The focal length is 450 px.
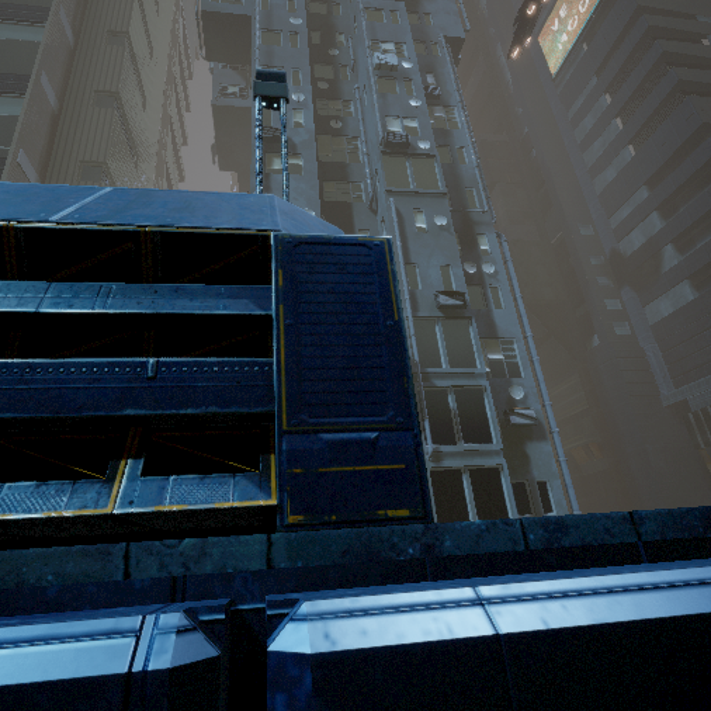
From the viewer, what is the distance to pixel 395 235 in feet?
65.3

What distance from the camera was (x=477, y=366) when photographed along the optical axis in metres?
18.0

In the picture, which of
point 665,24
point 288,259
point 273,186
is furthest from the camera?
point 665,24

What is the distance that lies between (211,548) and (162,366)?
64cm

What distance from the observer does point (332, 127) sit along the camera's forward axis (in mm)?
24213

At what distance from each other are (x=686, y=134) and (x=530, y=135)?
13998 millimetres

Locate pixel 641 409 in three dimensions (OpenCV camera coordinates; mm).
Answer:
(18802, 3600, 30774)

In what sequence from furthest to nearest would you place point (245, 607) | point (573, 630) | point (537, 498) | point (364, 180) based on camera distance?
point (364, 180), point (537, 498), point (245, 607), point (573, 630)

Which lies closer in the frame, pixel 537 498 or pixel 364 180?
pixel 537 498

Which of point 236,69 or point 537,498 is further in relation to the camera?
point 236,69

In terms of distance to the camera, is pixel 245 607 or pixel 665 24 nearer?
pixel 245 607

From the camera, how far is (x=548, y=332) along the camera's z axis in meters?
36.0

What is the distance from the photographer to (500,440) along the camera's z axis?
54.4ft

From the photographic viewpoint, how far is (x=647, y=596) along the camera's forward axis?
44.2 inches

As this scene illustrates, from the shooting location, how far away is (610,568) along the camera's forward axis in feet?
4.74

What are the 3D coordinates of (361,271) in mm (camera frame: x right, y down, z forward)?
(22, -342, 1857)

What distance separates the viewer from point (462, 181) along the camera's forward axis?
2420cm

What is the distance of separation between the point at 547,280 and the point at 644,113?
1280cm

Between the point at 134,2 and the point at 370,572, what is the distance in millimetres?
42986

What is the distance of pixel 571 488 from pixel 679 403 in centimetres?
1803

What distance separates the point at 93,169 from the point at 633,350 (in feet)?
120

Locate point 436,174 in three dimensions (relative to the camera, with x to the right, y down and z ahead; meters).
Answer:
(3.84, -8.68, 22.12)

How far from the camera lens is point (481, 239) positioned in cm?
2286
